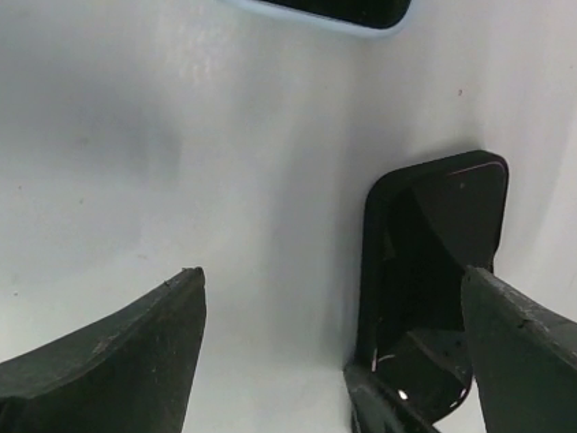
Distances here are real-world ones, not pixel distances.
* **line length point (480, 19) to point (59, 175):** 0.162 metres.
* **distance from camera to point (278, 260):** 0.199 metres.
* **point (527, 2) camera depth:** 0.214 metres.
* **point (81, 309)–point (278, 260) distance:** 0.068 metres.
* **depth of point (59, 175):** 0.148 metres.
